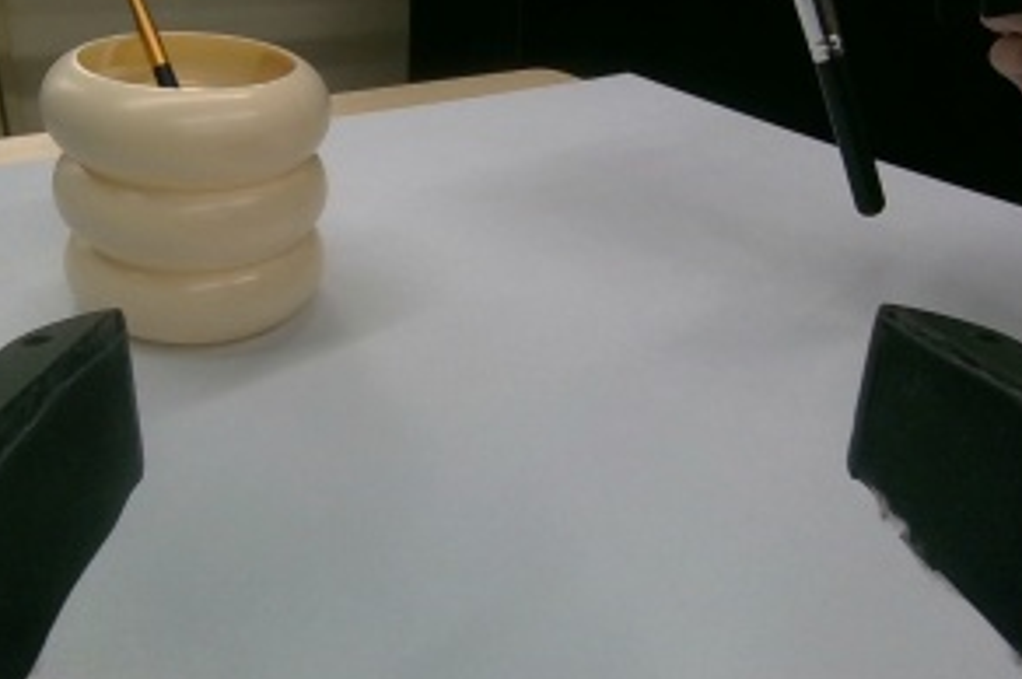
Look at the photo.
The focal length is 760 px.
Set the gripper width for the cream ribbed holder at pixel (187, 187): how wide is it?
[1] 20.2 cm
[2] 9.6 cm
2

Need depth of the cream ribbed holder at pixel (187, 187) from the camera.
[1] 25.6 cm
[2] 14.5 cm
1

